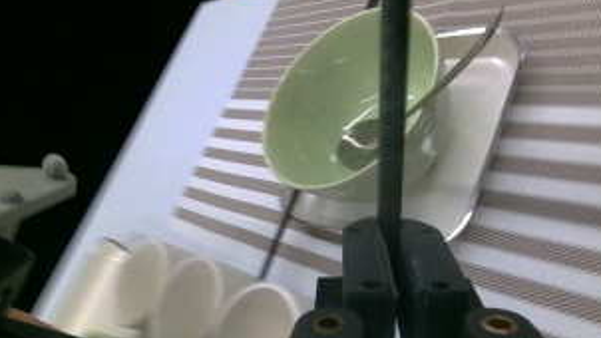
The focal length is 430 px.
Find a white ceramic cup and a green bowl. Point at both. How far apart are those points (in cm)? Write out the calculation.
White ceramic cup: pixel (140, 279), depth ≈ 31.0 cm
Green bowl: pixel (325, 98), depth ≈ 30.1 cm
Gap in the image plane ≈ 18.5 cm
Depth gap = 31.0 − 30.1 = 0.9 cm
Straight-line distance = √(gap in the image plane² + depth gap²) = √(18.5² + 0.9²) = 18.5 cm
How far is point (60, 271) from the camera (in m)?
0.523
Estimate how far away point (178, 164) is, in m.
0.459
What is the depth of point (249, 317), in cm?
24.2
